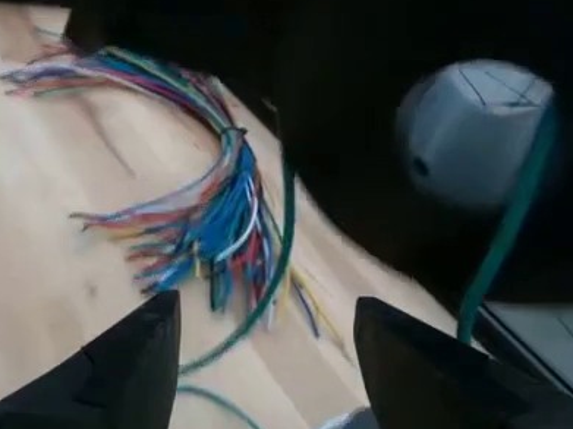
Seen from the camera, the spot at pixel (333, 287) lies at a depth of 36.4 centimetres.
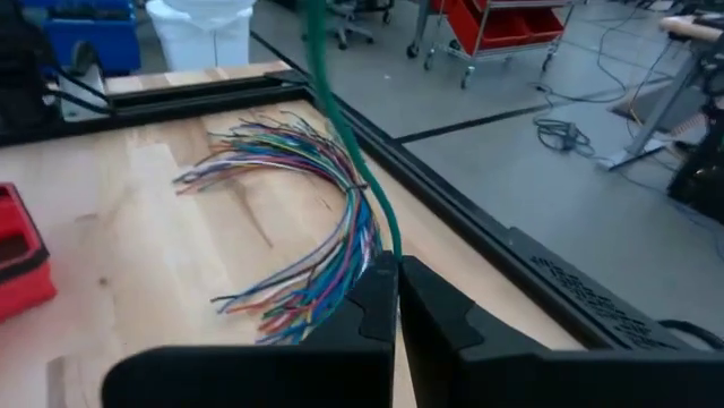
Seen from the camera, the spot at pixel (467, 134) lies at a depth of 224.4 centimetres.
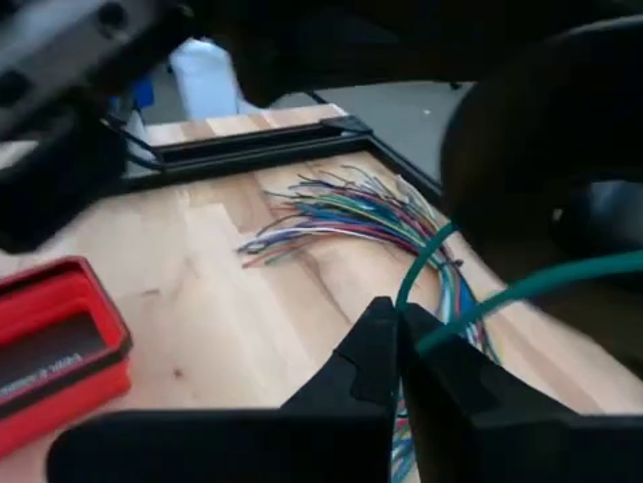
Seen from the camera, the spot at pixel (249, 395) lies at a depth of 31.1 centimetres.
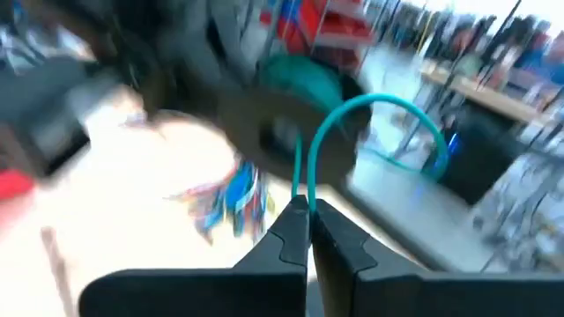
Seen from the camera, the spot at pixel (352, 122) lies at a depth of 12.9 centimetres.
